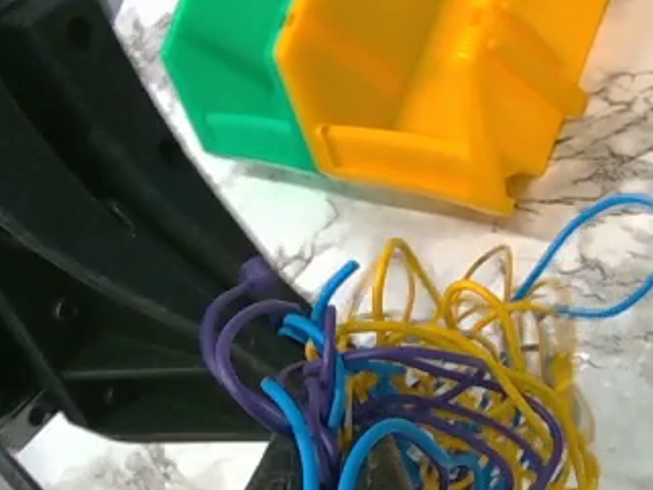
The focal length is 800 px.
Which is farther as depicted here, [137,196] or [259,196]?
[259,196]

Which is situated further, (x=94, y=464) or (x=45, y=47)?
(x=94, y=464)

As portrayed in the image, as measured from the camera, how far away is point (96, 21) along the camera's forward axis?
189 mm

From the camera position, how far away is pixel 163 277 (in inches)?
7.11

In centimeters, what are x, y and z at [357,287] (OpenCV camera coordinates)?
(1.6, 2.2, 40.8)

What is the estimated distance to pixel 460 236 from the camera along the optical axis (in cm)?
37.0

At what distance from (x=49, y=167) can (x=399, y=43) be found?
0.269m

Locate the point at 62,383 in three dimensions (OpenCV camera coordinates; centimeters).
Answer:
(-6.6, 3.5, 20.2)

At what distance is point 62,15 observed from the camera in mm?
182

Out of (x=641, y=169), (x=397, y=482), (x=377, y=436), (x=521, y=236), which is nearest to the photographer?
(x=397, y=482)

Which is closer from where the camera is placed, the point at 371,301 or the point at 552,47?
the point at 552,47

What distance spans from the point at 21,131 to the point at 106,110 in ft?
0.066

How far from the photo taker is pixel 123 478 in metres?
0.517

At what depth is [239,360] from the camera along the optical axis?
0.588 ft

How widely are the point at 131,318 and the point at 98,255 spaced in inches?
1.10

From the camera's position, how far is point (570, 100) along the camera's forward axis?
333 mm

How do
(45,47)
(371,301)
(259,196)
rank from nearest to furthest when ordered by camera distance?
(45,47)
(371,301)
(259,196)

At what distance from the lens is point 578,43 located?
0.339 metres

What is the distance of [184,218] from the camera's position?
187mm

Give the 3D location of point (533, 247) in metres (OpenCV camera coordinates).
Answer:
(0.088, 0.001, 0.337)

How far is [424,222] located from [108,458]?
290 mm

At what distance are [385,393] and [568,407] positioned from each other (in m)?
0.141

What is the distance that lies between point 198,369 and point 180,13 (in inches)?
12.94
